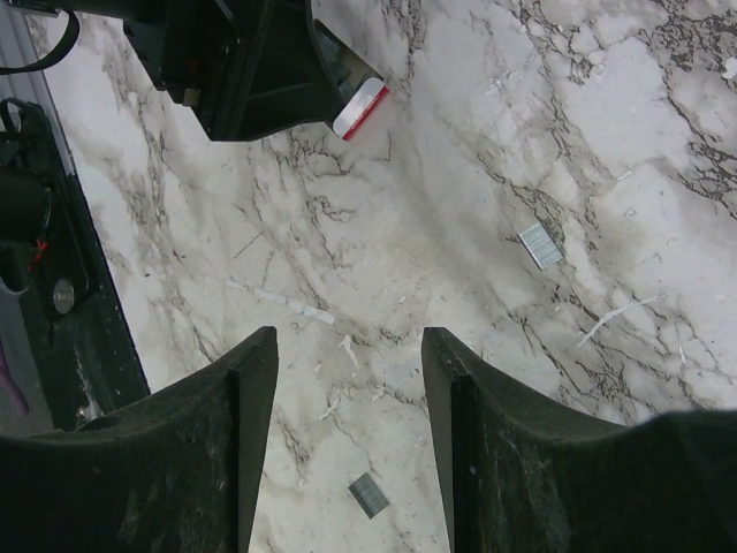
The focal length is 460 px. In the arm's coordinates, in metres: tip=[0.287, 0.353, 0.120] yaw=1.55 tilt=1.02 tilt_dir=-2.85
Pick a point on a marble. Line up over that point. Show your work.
Marble: pixel (577, 115)
Going straight down, the gripper lands at: (442, 323)
Error right in the image ~ 0.070 m
Error up in the image ~ 0.098 m
Image right, in the arm's axes = (cos(yaw), sin(yaw)) = (cos(1.55), sin(1.55)) = (0.021, 1.000)
Image up, in the arm's axes = (-sin(yaw), cos(yaw)) = (-1.000, 0.021)
Move = error right * image right + error up * image up = 0.070 * (0.021, 1.000) + 0.098 * (-1.000, 0.021) = (-0.097, 0.072) m
Goal = tip + move = (0.287, 0.353) + (-0.097, 0.072) = (0.190, 0.425) m
Length of the move = sqrt((-0.097)**2 + 0.072**2) = 0.121 m
Already lined up (within 0.02 m)? 0.121 >= 0.02, so no
